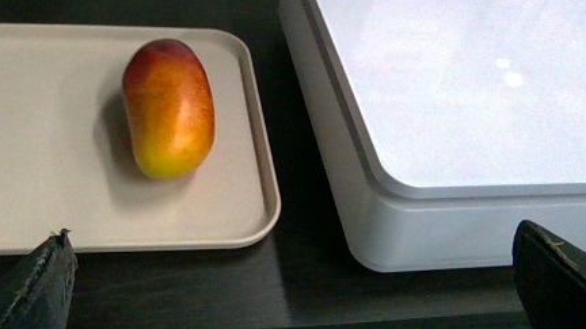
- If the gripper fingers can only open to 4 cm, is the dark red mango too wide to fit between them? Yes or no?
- yes
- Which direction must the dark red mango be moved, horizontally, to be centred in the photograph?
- right
